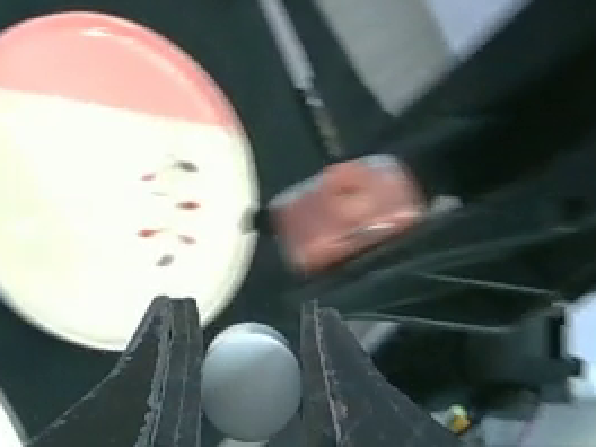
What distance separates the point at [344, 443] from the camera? ~8.4 cm
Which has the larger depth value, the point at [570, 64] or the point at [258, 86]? the point at [258, 86]
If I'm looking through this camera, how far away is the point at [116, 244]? ~52.6 cm
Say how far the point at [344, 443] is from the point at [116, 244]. ~45.6 cm
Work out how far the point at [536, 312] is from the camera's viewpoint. ~27.0 cm
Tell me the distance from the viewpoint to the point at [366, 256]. ~23.6 cm
